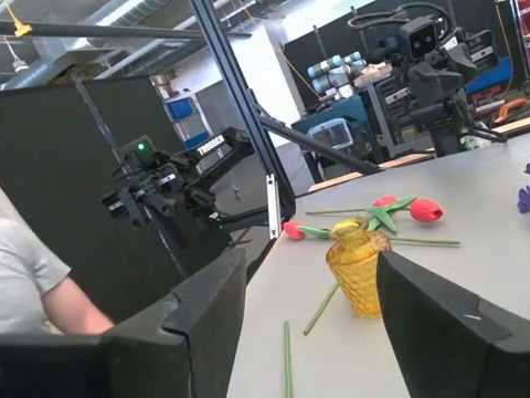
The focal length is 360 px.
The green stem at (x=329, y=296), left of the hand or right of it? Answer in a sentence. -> To line up with the green stem at (x=329, y=296), the gripper must shift right.
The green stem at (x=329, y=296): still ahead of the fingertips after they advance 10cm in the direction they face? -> yes
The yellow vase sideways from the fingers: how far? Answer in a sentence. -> The lateral shift required before the jaws line up with the yellow vase is 6.2cm to the right.
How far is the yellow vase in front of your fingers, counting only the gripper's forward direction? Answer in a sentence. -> Measured along the approach axis, the fingertips are short of the yellow vase by 23.2cm.
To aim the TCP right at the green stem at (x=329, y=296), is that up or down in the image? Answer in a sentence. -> To be aimed dead at the green stem at (x=329, y=296), I should move in my camera view down.
